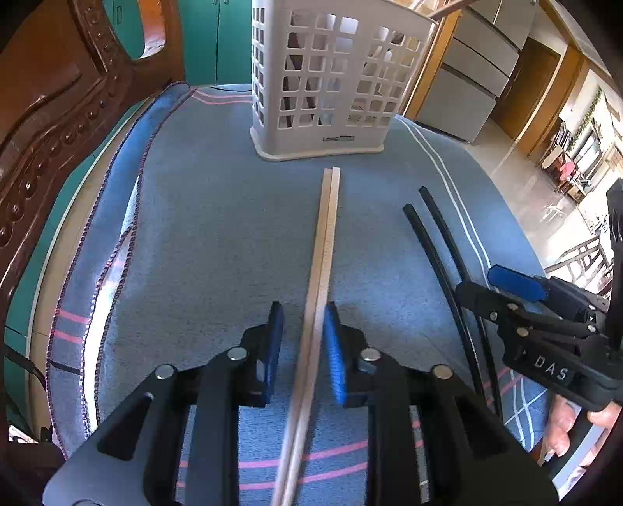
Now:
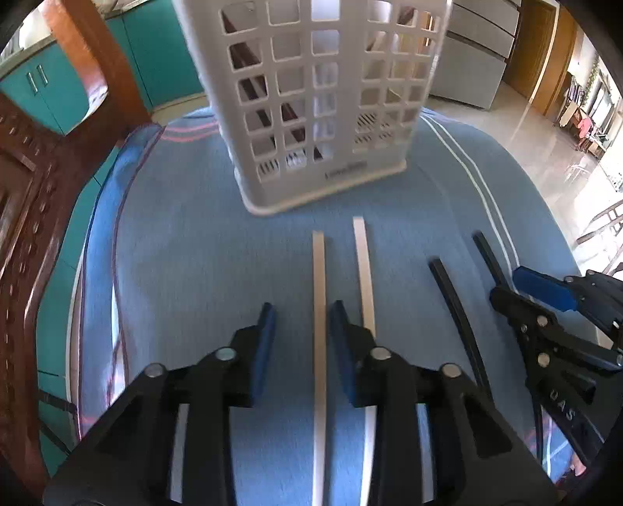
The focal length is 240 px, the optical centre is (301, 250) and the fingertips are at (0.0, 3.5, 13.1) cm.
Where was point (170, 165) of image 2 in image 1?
[196, 117]
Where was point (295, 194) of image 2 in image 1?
[298, 150]
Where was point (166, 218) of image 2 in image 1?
[189, 151]
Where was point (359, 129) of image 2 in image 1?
[353, 109]
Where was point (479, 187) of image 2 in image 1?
[441, 172]
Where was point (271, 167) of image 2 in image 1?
[288, 121]
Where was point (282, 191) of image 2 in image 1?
[290, 144]
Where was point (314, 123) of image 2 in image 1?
[324, 97]
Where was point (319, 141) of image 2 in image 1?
[324, 110]
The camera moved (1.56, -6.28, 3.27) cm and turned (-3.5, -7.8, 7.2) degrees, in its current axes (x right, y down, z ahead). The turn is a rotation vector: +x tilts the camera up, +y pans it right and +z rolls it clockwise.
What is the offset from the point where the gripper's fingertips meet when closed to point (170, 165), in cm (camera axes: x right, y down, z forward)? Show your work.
Same point in image 1: (196, 117)
Lens distortion: too large to triangulate
Depth: about 17.1 cm
Right of the camera: about -11.0 cm
Down from the camera: about -7.2 cm
From the fingertips = (right, down, depth) - fingertips = (-11.0, -7.2, 17.1) - (0.0, 3.5, 13.1) = (-11.0, -10.7, 4.0) cm
Would closing now pinch that exact spot? no
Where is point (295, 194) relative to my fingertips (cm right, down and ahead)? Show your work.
Same point in image 1: (298, 150)
Lens distortion: too large to triangulate
Depth: about 15.6 cm
Right of the camera = (x - centre x) * depth / focal length = (295 - 301) * 15.6 / 240 = -0.4 cm
Down from the camera = (y - centre y) * depth / focal length = (194 - 250) * 15.6 / 240 = -3.6 cm
From the fingertips = (right, down, depth) - fingertips = (-0.4, -3.6, 15.6) - (0.0, 3.5, 13.1) = (-0.4, -7.1, 2.5) cm
Would closing now pinch that exact spot? no
